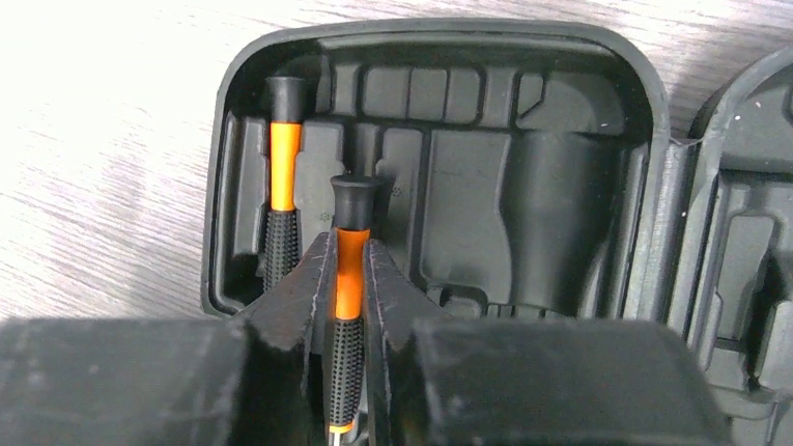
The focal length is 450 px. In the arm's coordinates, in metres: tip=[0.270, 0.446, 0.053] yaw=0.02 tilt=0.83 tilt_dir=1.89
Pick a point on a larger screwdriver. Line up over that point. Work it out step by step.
Larger screwdriver: pixel (351, 187)
Spot straight below the gripper: (349, 249)
Error right in the image ≈ 0.003 m
Error up in the image ≈ 0.022 m
Image right, in the arm's axes = (cos(yaw), sin(yaw)) = (cos(0.02), sin(0.02)) = (1.000, 0.020)
Image up, in the arm's axes = (-sin(yaw), cos(yaw)) = (-0.020, 1.000)
Move = error right × image right + error up × image up = 0.003 × (1.000, 0.020) + 0.022 × (-0.020, 1.000) = (0.003, 0.022) m
Target = tip + move = (0.270, 0.446) + (0.003, 0.022) = (0.273, 0.468) m
Length of the move = √(0.003² + 0.022²) = 0.022 m
Lined up already (within 0.02 m)? 0.022 ≥ 0.02, so no
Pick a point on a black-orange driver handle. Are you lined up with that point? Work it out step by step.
Black-orange driver handle: pixel (287, 87)
Spot straight below the gripper: (349, 249)
Error right in the image ≈ -0.025 m
Error up in the image ≈ 0.055 m
Image right, in the arm's axes = (cos(yaw), sin(yaw)) = (cos(0.02), sin(0.02)) = (1.000, 0.020)
Image up, in the arm's axes = (-sin(yaw), cos(yaw)) = (-0.020, 1.000)
Move = error right × image right + error up × image up = -0.025 × (1.000, 0.020) + 0.055 × (-0.020, 1.000) = (-0.026, 0.054) m
Target = tip + move = (0.270, 0.446) + (-0.026, 0.054) = (0.244, 0.500) m
Length of the move = √((-0.026)² + 0.054²) = 0.060 m
Lined up (within 0.02 m)? 0.060 ≥ 0.02, so no
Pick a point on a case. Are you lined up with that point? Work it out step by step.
Case: pixel (559, 213)
Spot straight below the gripper: (349, 249)
Error right in the image ≈ 0.066 m
Error up in the image ≈ 0.013 m
Image right, in the arm's axes = (cos(yaw), sin(yaw)) = (cos(0.02), sin(0.02)) = (1.000, 0.020)
Image up, in the arm's axes = (-sin(yaw), cos(yaw)) = (-0.020, 1.000)
Move = error right × image right + error up × image up = 0.066 × (1.000, 0.020) + 0.013 × (-0.020, 1.000) = (0.066, 0.014) m
Target = tip + move = (0.270, 0.446) + (0.066, 0.014) = (0.336, 0.460) m
Length of the move = √(0.066² + 0.014²) = 0.067 m
Lined up (within 0.02 m)? 0.067 ≥ 0.02, so no
